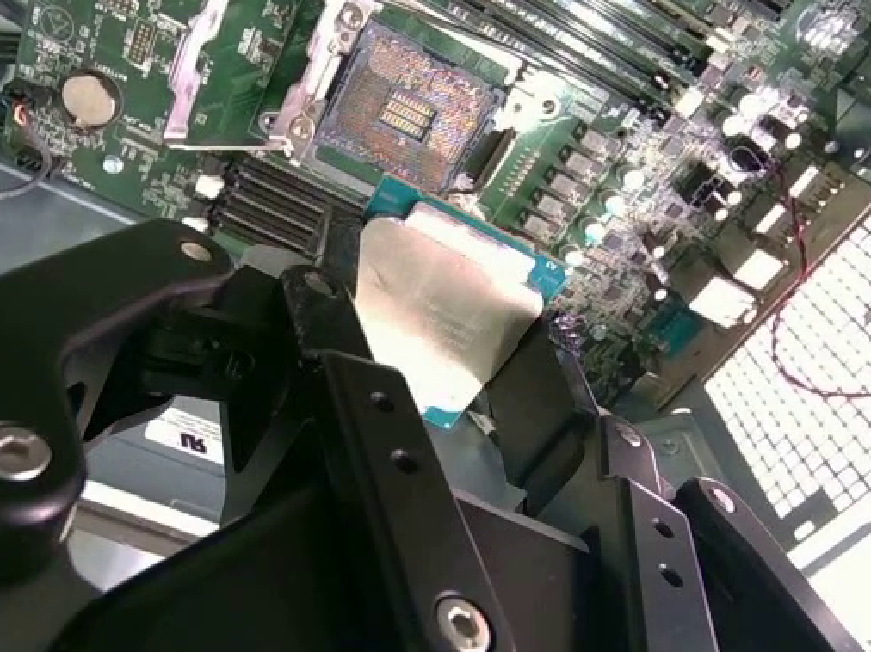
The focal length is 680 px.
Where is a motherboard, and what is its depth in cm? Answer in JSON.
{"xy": [610, 92], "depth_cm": 26.0}
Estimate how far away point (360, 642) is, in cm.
6.5
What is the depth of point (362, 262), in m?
0.137
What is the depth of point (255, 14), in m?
0.249
